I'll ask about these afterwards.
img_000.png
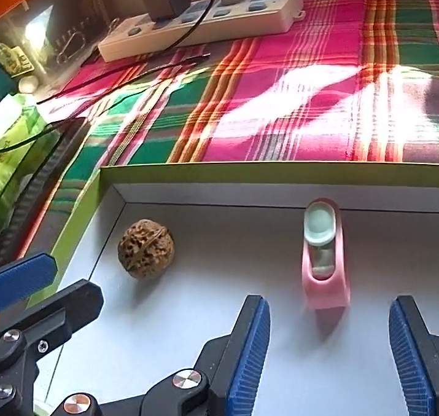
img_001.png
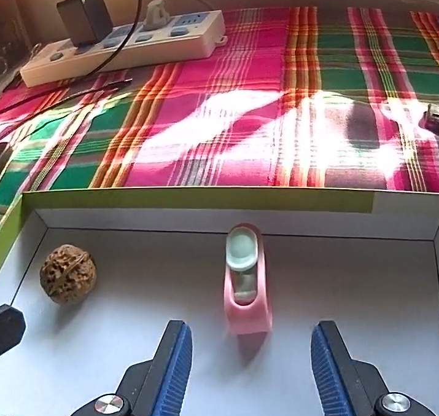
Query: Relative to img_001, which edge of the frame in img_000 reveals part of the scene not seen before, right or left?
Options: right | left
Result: left
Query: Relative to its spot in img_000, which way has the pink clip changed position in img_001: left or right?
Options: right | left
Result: left
